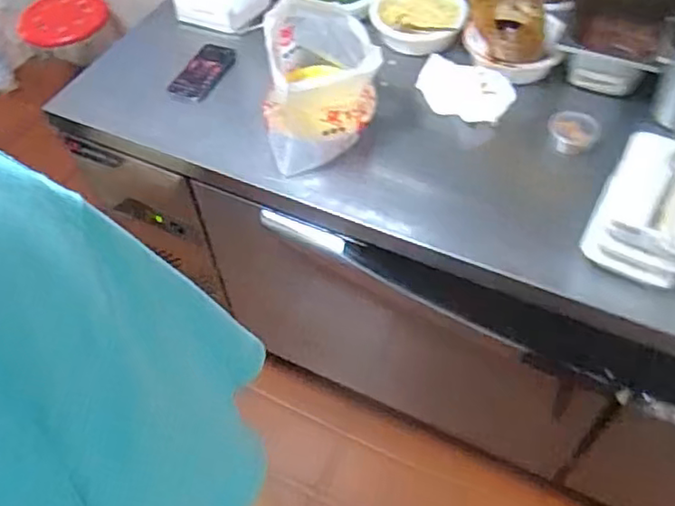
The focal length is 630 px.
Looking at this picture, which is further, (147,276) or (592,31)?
(592,31)

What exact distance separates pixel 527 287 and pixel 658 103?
0.39 metres

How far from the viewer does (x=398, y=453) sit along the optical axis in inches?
60.16

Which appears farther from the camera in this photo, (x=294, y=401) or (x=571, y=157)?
(x=294, y=401)

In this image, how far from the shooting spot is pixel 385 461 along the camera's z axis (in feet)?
4.99

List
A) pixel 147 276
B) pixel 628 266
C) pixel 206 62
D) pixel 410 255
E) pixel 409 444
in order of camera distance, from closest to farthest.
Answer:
pixel 147 276
pixel 628 266
pixel 410 255
pixel 206 62
pixel 409 444

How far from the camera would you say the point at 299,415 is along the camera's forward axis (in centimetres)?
156.6

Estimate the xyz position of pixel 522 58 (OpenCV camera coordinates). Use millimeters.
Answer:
(305, -323, 1031)

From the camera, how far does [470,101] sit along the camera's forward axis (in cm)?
106.9

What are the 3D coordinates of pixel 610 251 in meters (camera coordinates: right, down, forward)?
(0.342, -0.005, 0.809)

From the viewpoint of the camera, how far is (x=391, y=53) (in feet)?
3.70

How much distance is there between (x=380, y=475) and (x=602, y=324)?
2.671 feet

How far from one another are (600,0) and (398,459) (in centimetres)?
106.4

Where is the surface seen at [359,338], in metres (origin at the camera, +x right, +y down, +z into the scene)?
(0.040, 0.158, 1.214)

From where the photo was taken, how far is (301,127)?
924mm

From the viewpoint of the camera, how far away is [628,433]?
1164 millimetres

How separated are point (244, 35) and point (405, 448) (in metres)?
1.00

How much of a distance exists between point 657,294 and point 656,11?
1.715 ft

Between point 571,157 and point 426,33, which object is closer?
point 571,157

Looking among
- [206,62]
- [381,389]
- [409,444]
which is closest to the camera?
[206,62]

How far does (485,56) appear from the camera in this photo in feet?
3.40

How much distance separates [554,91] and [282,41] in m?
0.47

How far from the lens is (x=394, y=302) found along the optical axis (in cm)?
100.3
